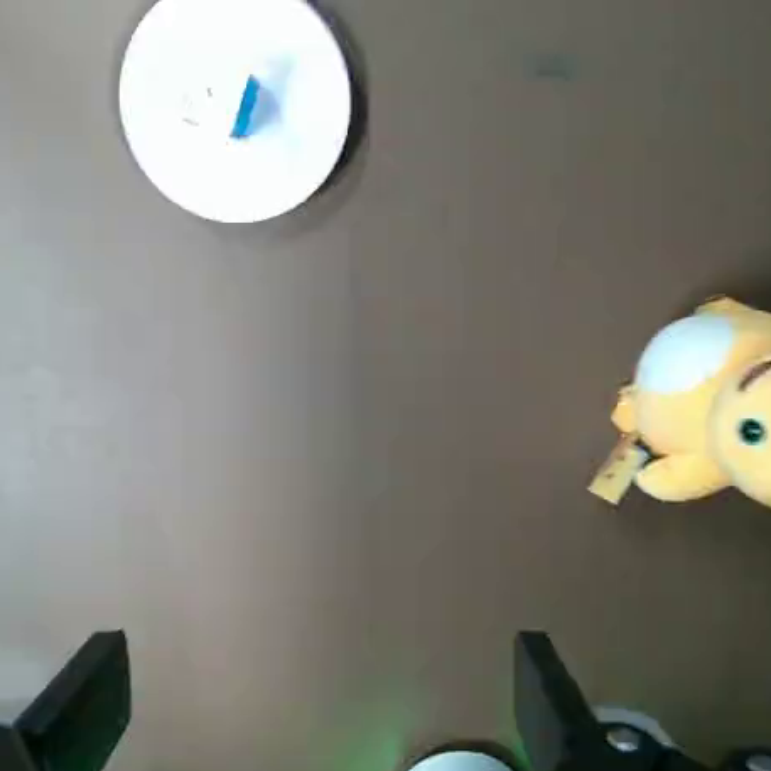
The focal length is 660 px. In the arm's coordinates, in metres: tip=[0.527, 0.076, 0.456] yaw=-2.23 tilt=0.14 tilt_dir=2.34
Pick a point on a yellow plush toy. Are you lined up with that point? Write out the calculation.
Yellow plush toy: pixel (744, 400)
Spot straight below the gripper: (365, 342)
Gap right in the image ≈ 0.247 m
Gap up in the image ≈ -0.012 m
Image right, in the arm's axes = (cos(yaw), sin(yaw)) = (cos(-2.23), sin(-2.23)) = (-0.612, -0.790)
Image up, in the arm's axes = (-sin(yaw), cos(yaw)) = (0.790, -0.612)
Move = gap right × image right + gap up × image up = 0.247 × (-0.612, -0.790) + (-0.012) × (0.790, -0.612) = (-0.161, -0.188) m
New position = tip + move = (0.527, 0.076) + (-0.161, -0.188) = (0.366, -0.112) m
Length of the move = √((-0.161)² + (-0.188)²) = 0.248 m
Lined up (within 0.02 m)? 0.248 ≥ 0.02, so no
